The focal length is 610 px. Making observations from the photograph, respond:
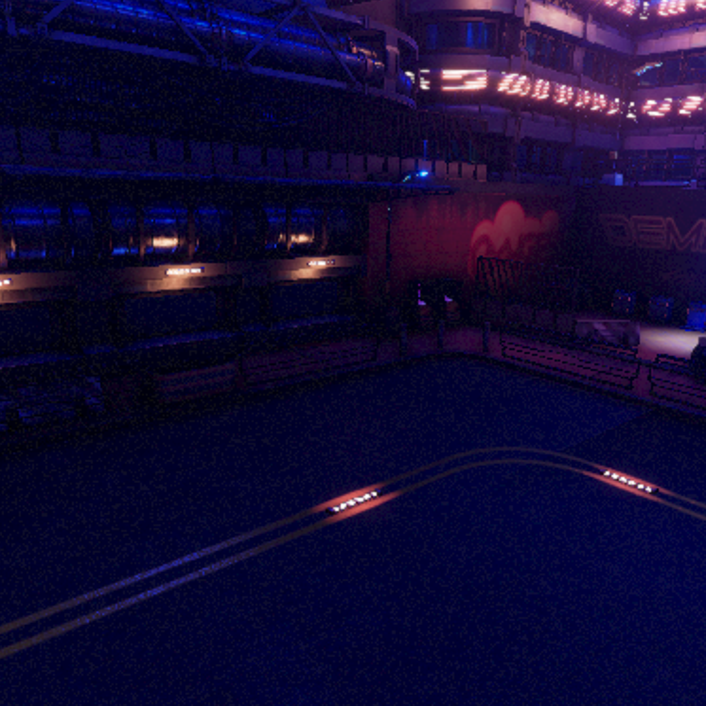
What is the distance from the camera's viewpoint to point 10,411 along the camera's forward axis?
1428 centimetres

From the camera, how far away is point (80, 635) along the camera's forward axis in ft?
26.2

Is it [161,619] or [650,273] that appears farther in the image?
[650,273]

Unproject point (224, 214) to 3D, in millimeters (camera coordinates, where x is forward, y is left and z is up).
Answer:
(19895, 4008, 4346)

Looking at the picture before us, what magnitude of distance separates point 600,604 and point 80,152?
1624 cm

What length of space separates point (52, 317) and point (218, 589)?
11.8 metres

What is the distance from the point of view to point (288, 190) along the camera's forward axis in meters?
19.5

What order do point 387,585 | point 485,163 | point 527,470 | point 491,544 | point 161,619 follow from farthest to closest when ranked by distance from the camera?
point 485,163 > point 527,470 > point 491,544 > point 387,585 > point 161,619

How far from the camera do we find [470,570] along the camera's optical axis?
9.17m

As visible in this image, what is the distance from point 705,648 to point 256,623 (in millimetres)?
5933

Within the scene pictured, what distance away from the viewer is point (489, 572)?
9115 mm

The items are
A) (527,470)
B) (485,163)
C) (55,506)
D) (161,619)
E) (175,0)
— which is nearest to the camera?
(161,619)

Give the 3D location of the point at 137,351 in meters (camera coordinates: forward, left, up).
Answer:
(18.79, 6.39, 0.00)

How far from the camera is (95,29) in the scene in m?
15.5

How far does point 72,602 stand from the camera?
339 inches

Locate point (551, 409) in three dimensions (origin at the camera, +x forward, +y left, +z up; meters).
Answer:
(16.23, -5.52, -1.59)

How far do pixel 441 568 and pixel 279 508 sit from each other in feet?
11.0

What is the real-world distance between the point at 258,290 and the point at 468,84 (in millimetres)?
13042

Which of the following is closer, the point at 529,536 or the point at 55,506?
the point at 529,536

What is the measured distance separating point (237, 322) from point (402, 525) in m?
12.3

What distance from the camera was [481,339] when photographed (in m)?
23.3

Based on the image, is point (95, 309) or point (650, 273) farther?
point (650, 273)

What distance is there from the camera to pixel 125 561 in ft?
31.3
